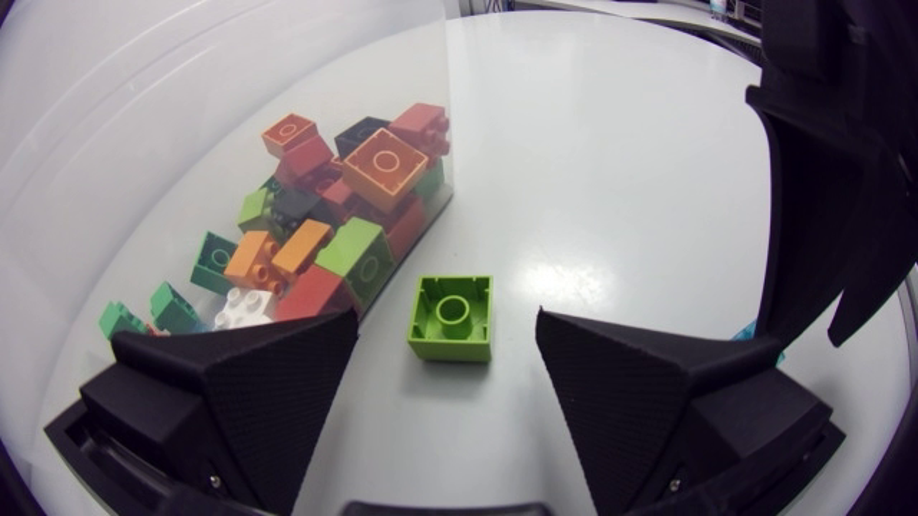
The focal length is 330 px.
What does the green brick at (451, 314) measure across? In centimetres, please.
3.2 cm.
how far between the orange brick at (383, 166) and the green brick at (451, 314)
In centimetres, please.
6.9 cm.
